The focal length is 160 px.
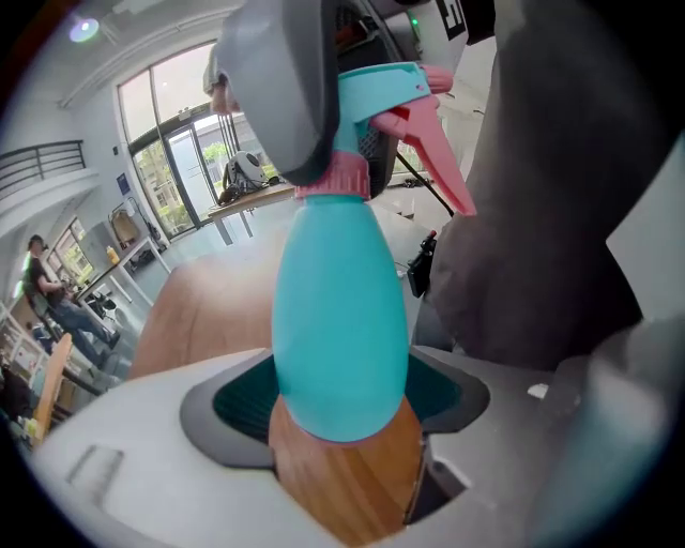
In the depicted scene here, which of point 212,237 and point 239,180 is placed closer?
point 239,180

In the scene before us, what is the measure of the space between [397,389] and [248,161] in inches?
73.34

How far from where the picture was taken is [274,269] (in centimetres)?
39.3

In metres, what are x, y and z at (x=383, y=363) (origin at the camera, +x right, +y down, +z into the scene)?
(0.022, 0.049, 0.076)

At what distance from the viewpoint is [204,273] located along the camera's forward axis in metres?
0.42

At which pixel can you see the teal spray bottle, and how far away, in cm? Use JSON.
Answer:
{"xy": [340, 311], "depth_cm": 7.2}

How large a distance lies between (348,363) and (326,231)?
0.209 feet

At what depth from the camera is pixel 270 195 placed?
44.60 inches

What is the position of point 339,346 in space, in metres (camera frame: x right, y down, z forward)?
(-0.001, 0.037, 0.072)

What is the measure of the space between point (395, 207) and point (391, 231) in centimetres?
109.5

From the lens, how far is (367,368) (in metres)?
0.07

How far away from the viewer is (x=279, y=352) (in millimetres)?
84

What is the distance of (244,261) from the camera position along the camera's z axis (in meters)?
0.44

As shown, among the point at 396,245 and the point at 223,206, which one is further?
the point at 396,245

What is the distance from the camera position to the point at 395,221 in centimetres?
241.0

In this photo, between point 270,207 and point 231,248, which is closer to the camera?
point 231,248

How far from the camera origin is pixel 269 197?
3.740 feet

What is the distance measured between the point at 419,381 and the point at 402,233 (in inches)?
87.56
